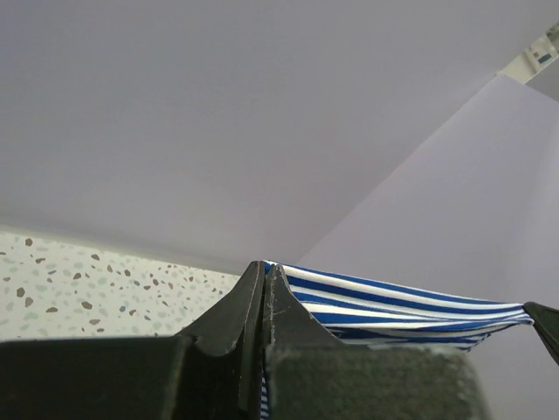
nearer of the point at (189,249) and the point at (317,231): the point at (189,249)
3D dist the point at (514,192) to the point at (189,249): 83.4cm
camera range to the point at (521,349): 66.8cm
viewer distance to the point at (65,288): 66.7cm
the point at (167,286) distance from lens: 84.6cm
